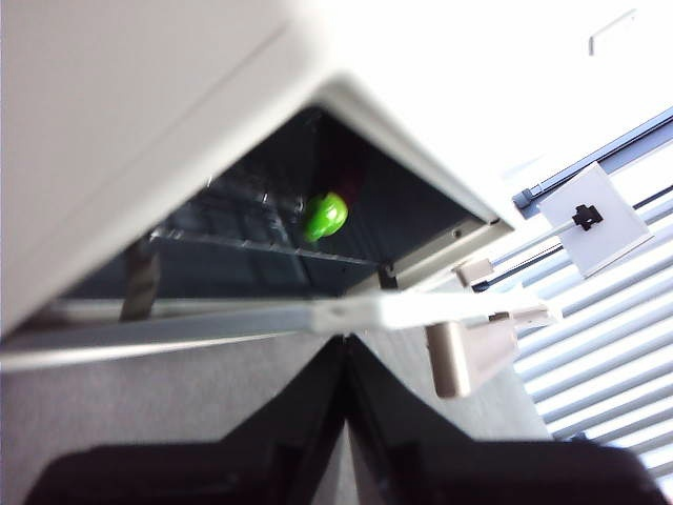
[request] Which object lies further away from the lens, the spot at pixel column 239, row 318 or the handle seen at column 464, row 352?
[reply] That would be the handle seen at column 464, row 352.
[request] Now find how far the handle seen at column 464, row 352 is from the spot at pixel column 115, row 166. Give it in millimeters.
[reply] Roughly 132 mm in a straight line.
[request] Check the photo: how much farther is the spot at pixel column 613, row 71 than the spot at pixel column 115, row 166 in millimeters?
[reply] 955 mm behind.
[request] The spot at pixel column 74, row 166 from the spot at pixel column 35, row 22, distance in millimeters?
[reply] Best guess: 41 mm.
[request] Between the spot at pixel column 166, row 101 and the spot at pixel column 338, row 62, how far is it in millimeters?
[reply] Approximately 42 mm.
